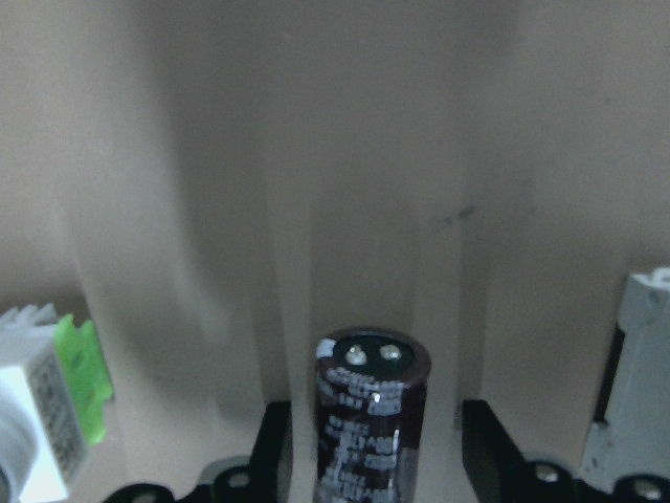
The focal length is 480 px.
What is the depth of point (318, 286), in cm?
14.0
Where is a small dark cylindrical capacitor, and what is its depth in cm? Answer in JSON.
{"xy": [373, 371], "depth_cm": 12.4}
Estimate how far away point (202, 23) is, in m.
0.116
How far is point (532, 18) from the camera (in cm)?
12.0
